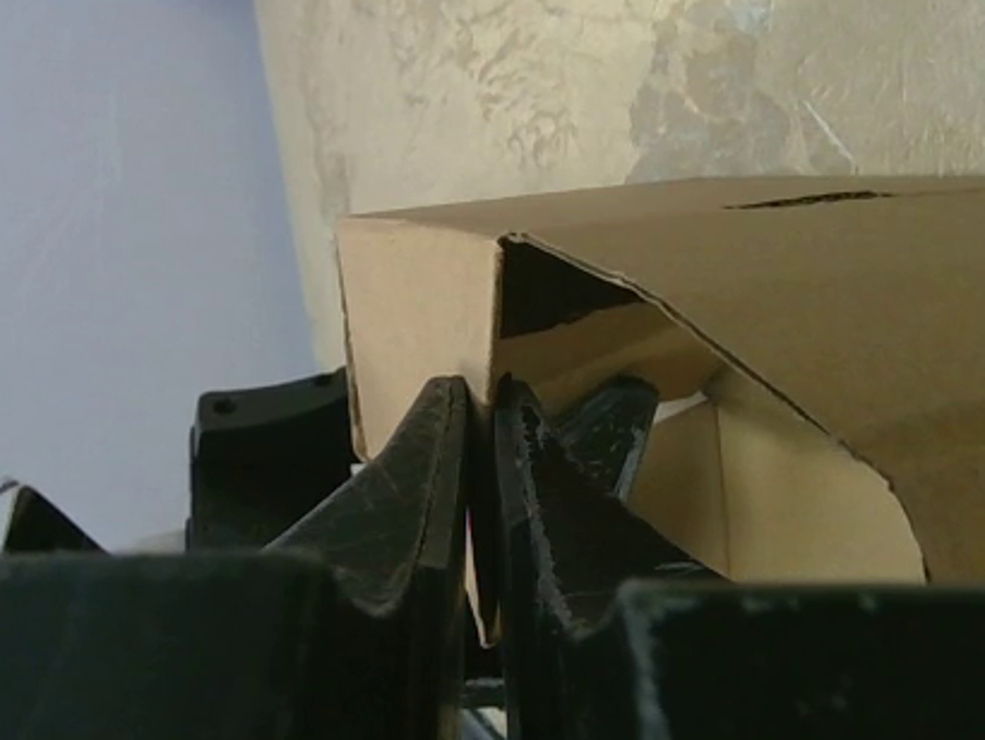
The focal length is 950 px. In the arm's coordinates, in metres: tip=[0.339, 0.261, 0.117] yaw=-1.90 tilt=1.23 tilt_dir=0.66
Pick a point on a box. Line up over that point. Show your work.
Box: pixel (945, 380)
Going straight down, the gripper lands at: (958, 309)
Gap right in the picture ~ 0.068 m
Gap up in the picture ~ 0.030 m (as if seen from straight overhead; perspective puts the point's pixel below the landing spot)
Picture right, in the arm's axes = (cos(yaw), sin(yaw)) = (cos(-1.90), sin(-1.90)) = (-0.323, -0.946)
Picture up, in the arm's axes = (-sin(yaw), cos(yaw)) = (0.946, -0.323)
Move = gap right * picture right + gap up * picture up = 0.068 * (-0.323, -0.946) + 0.030 * (0.946, -0.323) = (0.006, -0.074) m
Target = tip + move = (0.339, 0.261) + (0.006, -0.074) = (0.345, 0.187) m
Length of the move = sqrt(0.006**2 + (-0.074)**2) = 0.074 m
Lined up to begin with (within 0.02 m)? 0.074 >= 0.02, so no
